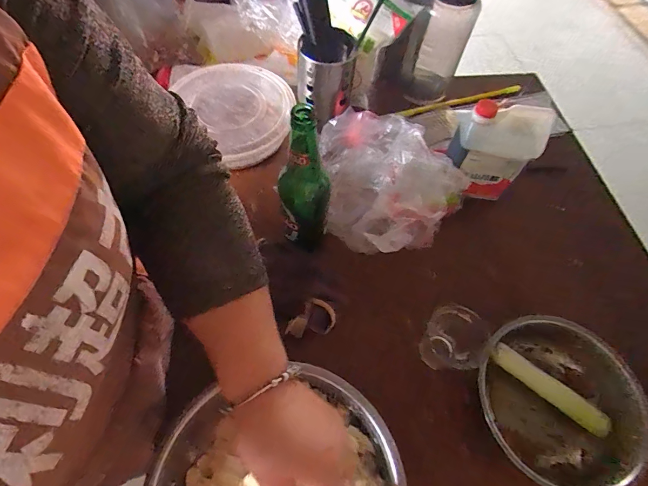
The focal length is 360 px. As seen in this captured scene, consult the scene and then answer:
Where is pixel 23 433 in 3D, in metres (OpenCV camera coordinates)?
(-0.138, 0.088, 0.167)

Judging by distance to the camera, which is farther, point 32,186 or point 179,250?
point 179,250

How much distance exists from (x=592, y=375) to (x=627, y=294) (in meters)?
0.382

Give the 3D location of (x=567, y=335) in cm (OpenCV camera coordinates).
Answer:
(31.8, 12.0, 47.6)

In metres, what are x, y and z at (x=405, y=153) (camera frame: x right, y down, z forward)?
(0.118, -0.130, 0.528)

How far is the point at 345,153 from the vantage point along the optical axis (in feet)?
1.967

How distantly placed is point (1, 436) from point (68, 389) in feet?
0.097

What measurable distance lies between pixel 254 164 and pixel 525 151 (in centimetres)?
43.9

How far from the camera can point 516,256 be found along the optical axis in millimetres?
817

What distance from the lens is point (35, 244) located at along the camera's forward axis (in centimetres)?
16.2

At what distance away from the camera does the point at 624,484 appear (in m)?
0.386

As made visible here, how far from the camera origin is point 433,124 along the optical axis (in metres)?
0.705

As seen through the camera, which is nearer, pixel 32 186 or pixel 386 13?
pixel 32 186

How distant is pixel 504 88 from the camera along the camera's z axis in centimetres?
78.0

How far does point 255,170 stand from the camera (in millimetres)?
667

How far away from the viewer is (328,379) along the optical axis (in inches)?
16.52

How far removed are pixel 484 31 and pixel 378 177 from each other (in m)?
1.936

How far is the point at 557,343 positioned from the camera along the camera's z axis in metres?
0.486

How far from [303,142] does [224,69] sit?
0.388 metres

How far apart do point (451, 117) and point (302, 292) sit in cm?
44.4

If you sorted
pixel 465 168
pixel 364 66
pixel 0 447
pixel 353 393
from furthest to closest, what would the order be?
pixel 364 66
pixel 465 168
pixel 353 393
pixel 0 447

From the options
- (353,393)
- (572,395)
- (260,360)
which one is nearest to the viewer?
(260,360)

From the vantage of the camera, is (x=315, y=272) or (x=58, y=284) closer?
(x=58, y=284)
